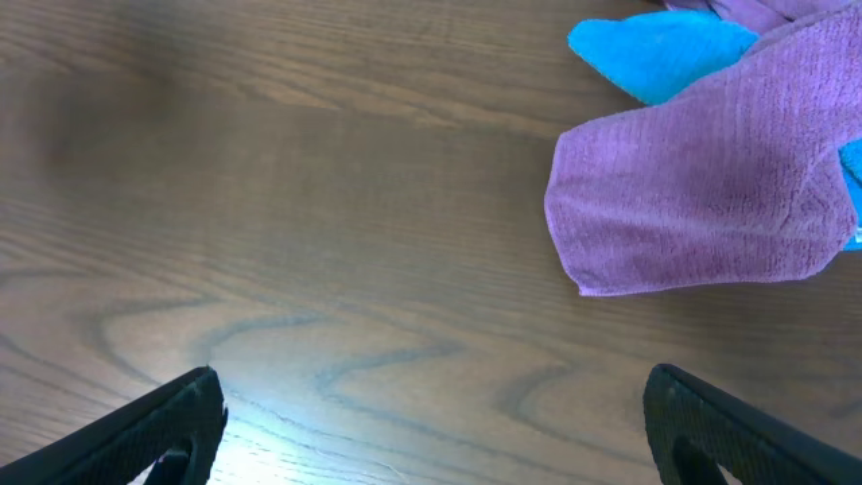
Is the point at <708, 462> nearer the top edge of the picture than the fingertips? No.
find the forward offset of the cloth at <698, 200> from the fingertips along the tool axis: 203 mm.
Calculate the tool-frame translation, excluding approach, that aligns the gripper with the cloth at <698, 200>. Right 179 mm, then down 24 mm.
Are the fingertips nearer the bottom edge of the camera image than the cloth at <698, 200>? Yes.
